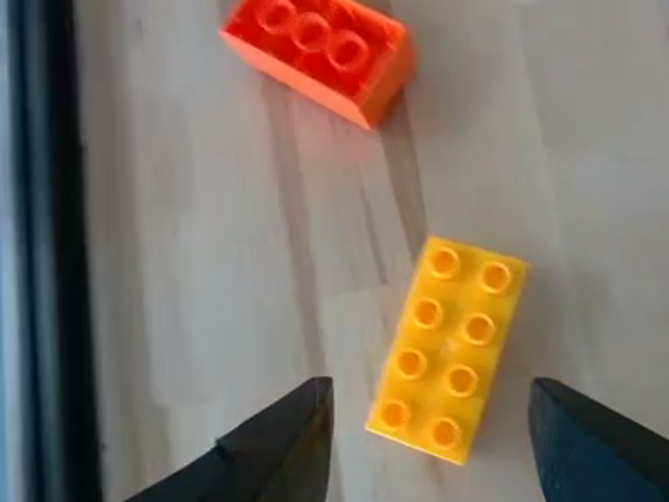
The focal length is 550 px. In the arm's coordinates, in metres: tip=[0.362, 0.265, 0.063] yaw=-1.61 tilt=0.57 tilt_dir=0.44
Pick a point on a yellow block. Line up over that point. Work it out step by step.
Yellow block: pixel (446, 346)
Going straight down, the gripper lands at: (478, 402)
Error right in the image: about -0.009 m
Error up in the image: about 0.017 m
Image right, in the arm's axes = (cos(yaw), sin(yaw)) = (cos(-1.61), sin(-1.61)) = (-0.039, -0.999)
Image up, in the arm's axes = (-sin(yaw), cos(yaw)) = (0.999, -0.039)
Move = error right * image right + error up * image up = -0.009 * (-0.039, -0.999) + 0.017 * (0.999, -0.039) = (0.017, 0.008) m
Goal = tip + move = (0.362, 0.265) + (0.017, 0.008) = (0.379, 0.273) m
Length of the move = sqrt(0.017^2 + 0.008^2) = 0.019 m
Lined up before the move (within 0.02 m)? 0.019 < 0.02, so yes
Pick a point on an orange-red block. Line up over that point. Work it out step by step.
Orange-red block: pixel (320, 53)
Going straight down, the gripper lands at: (478, 402)
Error right in the image: about -0.051 m
Error up in the image: about 0.121 m
Image right, in the arm's axes = (cos(yaw), sin(yaw)) = (cos(-1.61), sin(-1.61)) = (-0.039, -0.999)
Image up, in the arm's axes = (-sin(yaw), cos(yaw)) = (0.999, -0.039)
Move = error right * image right + error up * image up = -0.051 * (-0.039, -0.999) + 0.121 * (0.999, -0.039) = (0.123, 0.046) m
Goal = tip + move = (0.362, 0.265) + (0.123, 0.046) = (0.485, 0.311) m
Length of the move = sqrt(0.123^2 + 0.046^2) = 0.131 m
Lined up before the move (within 0.02 m)? 0.131 >= 0.02, so no
